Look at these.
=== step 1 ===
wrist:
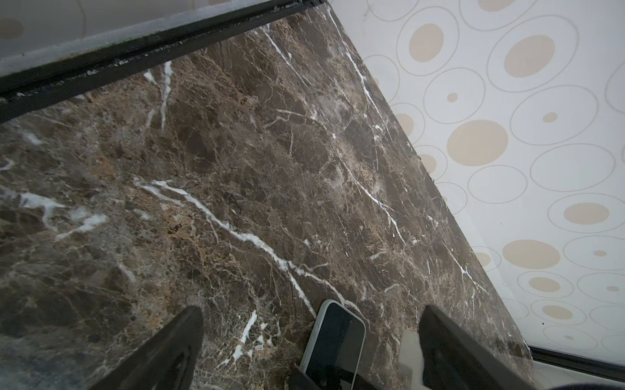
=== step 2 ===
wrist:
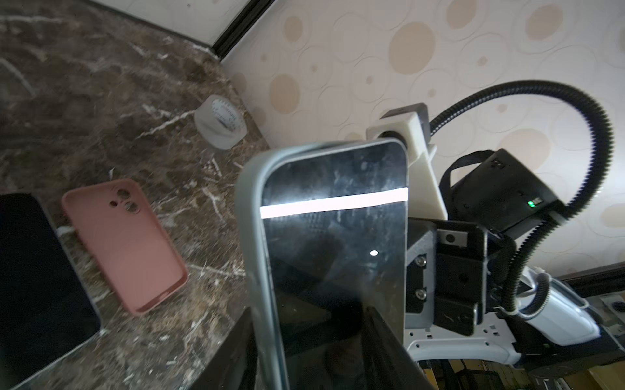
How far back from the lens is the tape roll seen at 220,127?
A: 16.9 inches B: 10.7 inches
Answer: A: 16.9 inches
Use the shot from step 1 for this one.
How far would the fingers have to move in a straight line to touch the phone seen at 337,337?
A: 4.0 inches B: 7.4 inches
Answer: B: 7.4 inches
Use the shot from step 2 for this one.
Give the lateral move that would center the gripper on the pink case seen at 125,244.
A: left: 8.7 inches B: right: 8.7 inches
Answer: A: left: 8.7 inches
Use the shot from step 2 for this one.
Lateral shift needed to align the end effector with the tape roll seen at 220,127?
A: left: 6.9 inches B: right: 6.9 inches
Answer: A: left: 6.9 inches
